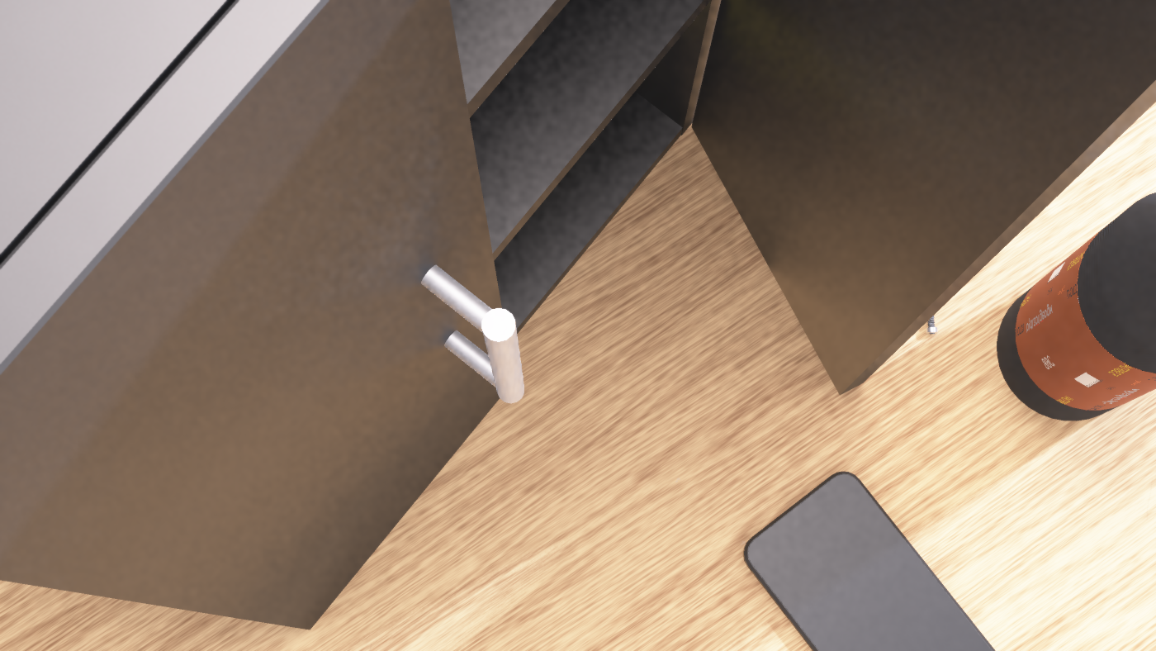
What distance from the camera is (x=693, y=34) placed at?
815 millimetres

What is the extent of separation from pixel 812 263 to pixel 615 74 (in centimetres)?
16.0

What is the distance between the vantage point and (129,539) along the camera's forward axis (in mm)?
480

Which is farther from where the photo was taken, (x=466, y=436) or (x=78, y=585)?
(x=466, y=436)

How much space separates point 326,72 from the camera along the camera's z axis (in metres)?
0.364

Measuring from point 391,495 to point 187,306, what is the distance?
1.480ft

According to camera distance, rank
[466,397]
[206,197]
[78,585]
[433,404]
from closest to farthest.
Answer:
[206,197]
[78,585]
[433,404]
[466,397]

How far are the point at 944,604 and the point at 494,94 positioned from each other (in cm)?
36.5

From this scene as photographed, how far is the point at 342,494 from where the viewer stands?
716 mm

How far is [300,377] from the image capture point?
1.710 ft

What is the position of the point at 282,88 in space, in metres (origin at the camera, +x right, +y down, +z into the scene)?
(-0.059, -0.047, 0.349)

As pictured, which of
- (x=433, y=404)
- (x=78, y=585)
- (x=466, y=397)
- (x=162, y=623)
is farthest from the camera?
(x=162, y=623)

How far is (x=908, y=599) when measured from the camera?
2.962ft

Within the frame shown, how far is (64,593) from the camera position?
0.908m

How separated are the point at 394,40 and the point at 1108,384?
532mm

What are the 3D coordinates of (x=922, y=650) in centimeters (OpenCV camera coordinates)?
(17.6, 16.6, 89.8)

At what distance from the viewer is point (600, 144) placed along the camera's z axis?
94.3 centimetres

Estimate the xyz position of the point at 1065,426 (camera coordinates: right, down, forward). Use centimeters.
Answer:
(25.7, 5.3, 92.9)

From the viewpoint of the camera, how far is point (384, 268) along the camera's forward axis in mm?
519

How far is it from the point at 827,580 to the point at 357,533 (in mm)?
249

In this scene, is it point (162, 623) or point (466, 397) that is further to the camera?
point (162, 623)

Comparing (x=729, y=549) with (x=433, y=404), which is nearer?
(x=433, y=404)

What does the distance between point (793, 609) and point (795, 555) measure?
27 mm
